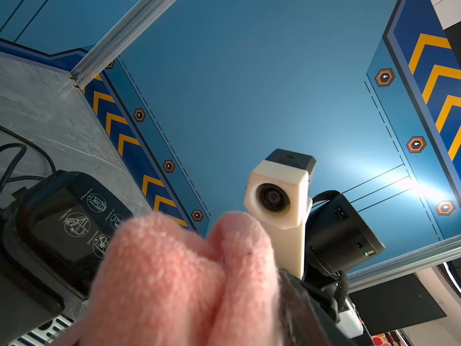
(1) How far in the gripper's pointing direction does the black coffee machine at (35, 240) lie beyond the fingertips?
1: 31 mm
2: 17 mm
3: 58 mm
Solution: 3
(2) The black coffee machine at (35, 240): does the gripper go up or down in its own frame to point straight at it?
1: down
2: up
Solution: 1
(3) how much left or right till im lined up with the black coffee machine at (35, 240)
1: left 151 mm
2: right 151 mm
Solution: 1
